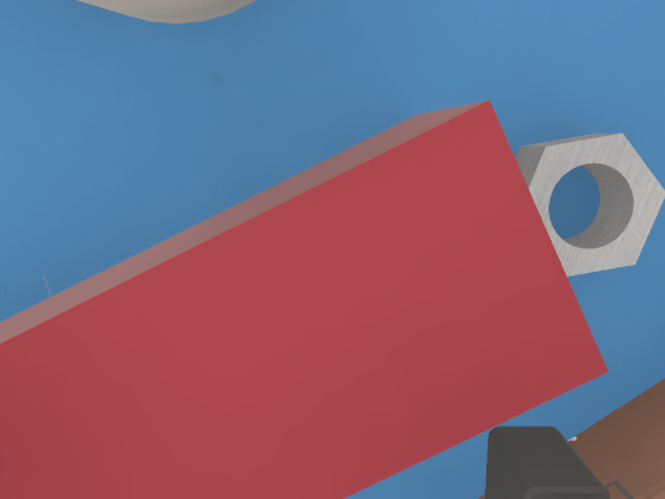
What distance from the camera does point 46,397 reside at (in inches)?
3.84

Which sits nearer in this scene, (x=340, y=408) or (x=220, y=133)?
(x=340, y=408)

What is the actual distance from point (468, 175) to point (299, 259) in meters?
0.026

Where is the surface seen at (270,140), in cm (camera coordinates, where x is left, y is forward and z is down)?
(1.3, 14.3, -2.2)

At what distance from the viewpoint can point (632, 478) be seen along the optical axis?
0.137 metres

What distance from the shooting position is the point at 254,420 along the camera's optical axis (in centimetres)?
10.1

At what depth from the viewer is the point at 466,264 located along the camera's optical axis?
0.100 meters

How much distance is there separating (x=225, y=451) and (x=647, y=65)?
0.115 meters

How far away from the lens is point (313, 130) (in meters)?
0.143

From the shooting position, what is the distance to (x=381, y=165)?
0.097 m

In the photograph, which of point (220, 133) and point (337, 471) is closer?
point (337, 471)

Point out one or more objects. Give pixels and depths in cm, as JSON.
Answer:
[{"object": "nut", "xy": [618, 198], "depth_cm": 14.3}, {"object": "block", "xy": [280, 337], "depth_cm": 9.9}]

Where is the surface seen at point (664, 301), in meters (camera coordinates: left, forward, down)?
(-0.072, 0.156, 0.011)

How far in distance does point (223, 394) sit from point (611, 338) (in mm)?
95

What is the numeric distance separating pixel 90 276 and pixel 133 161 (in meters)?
0.026

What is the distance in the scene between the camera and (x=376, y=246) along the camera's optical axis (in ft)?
0.324

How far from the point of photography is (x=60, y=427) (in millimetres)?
98
